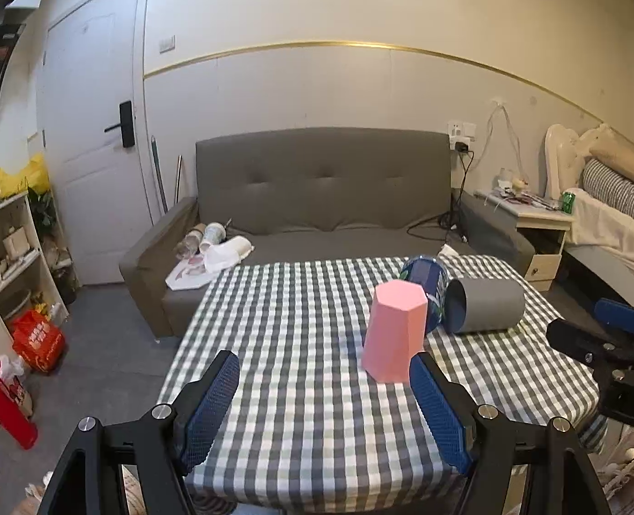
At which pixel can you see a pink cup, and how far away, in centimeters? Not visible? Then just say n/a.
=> (396, 337), 24.3 cm
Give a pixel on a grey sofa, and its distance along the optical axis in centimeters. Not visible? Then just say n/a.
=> (325, 198), 118.9 cm
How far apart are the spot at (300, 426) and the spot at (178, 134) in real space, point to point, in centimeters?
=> Straight line: 137.0 cm.
